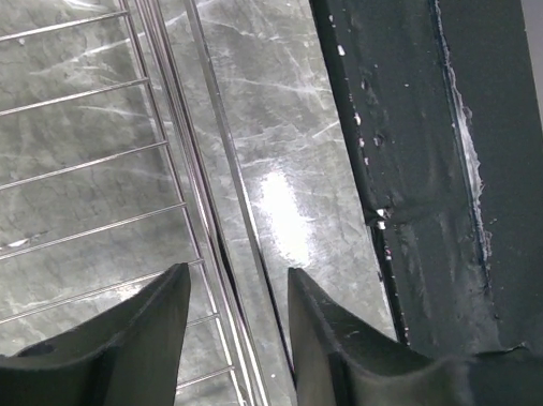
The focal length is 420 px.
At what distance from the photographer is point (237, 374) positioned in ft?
0.804

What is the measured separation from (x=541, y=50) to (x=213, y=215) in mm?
224

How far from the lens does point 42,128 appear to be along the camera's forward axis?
0.681 ft

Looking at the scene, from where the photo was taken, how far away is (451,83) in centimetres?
25.4

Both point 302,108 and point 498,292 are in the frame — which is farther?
point 498,292

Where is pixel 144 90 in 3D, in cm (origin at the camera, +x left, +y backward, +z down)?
(6.6, -21.8, -5.8)

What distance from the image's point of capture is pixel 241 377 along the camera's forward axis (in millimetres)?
246

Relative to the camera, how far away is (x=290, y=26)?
0.232m

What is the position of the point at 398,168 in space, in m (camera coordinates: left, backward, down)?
(-0.075, -0.254, -0.020)

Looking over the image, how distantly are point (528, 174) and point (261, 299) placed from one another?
0.186m

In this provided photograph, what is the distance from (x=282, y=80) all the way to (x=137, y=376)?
18.8cm

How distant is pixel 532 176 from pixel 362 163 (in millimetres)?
115

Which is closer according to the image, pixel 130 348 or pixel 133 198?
pixel 130 348

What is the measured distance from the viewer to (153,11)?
0.706ft

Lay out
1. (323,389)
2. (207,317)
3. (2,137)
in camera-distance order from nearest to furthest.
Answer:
1. (323,389)
2. (2,137)
3. (207,317)

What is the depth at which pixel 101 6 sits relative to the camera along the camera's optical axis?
20.9 centimetres

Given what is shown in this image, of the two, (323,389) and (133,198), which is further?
(133,198)

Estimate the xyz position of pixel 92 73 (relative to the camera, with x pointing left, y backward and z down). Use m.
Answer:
(0.090, -0.211, -0.065)

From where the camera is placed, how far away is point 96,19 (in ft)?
0.684

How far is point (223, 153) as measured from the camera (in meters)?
0.231

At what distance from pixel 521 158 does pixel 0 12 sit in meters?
0.301

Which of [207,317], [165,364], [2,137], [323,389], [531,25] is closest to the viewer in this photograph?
[323,389]

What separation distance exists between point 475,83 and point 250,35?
13.7 cm
